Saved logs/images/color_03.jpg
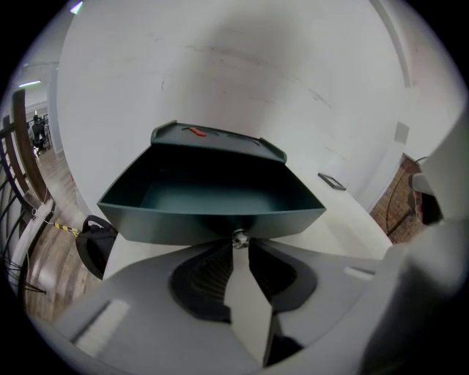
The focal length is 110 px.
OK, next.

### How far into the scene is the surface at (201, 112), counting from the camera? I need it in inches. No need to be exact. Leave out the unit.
10

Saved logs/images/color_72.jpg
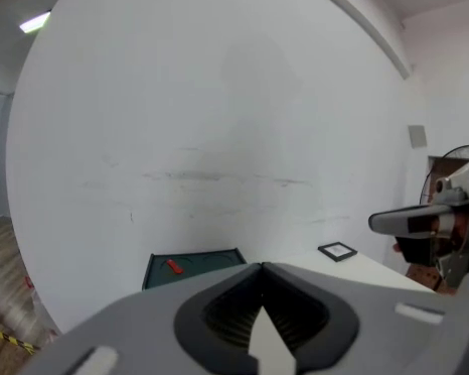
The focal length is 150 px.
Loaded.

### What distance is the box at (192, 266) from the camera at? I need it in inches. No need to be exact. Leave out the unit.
14

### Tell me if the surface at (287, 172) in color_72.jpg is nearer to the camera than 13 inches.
No.

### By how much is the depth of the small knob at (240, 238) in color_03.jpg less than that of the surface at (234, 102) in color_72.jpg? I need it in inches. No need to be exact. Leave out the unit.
12

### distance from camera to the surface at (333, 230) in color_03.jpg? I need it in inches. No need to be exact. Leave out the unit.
7

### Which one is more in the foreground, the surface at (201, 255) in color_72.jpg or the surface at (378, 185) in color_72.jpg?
surface at (201, 255) in color_72.jpg

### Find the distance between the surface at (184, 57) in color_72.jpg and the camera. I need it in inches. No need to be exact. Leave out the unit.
13

